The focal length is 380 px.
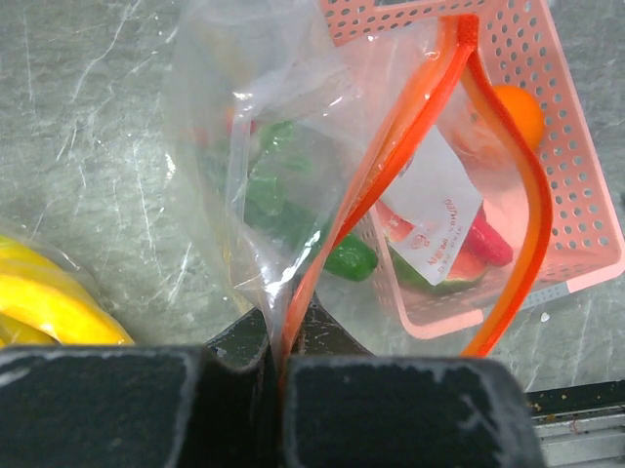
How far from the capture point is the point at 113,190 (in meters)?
0.340

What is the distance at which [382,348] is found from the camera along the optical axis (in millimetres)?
361

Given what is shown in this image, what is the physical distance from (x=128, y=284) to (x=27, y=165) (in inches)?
5.38

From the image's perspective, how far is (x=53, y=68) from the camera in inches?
13.49

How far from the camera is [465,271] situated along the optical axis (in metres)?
0.345

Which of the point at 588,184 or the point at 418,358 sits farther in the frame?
the point at 588,184

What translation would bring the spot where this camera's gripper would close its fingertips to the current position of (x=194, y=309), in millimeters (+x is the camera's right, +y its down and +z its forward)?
(-105, 46, 190)

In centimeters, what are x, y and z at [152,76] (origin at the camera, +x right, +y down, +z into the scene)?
(-14.9, -15.0, 35.6)

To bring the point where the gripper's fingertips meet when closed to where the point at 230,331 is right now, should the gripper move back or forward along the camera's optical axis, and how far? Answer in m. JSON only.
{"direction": "back", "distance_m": 0.058}

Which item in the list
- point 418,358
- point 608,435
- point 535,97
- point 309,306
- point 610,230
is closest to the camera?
point 418,358

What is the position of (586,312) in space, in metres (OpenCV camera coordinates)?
(0.289, 0.080, 0.398)

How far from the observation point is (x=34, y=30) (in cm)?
34.4

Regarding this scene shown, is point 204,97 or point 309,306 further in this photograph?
point 204,97

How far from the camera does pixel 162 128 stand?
35.2cm

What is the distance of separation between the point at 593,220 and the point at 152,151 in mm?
402

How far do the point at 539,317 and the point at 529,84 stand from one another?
231mm

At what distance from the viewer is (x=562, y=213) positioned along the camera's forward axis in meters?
0.365

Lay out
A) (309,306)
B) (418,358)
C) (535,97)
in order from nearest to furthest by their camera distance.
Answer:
(418,358) → (309,306) → (535,97)

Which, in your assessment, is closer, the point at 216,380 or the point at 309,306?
the point at 216,380

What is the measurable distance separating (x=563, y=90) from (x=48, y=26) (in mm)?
465

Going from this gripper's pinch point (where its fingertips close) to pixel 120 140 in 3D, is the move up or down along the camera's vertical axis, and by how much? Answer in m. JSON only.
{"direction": "up", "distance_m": 0.106}

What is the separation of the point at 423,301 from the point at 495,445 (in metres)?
0.332

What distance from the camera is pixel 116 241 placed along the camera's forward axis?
336 millimetres

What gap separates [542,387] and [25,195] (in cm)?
52.0

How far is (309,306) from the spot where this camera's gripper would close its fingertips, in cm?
4.0

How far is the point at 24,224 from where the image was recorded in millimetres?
326

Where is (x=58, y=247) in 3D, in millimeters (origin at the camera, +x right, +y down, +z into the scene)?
(-220, 9, 328)
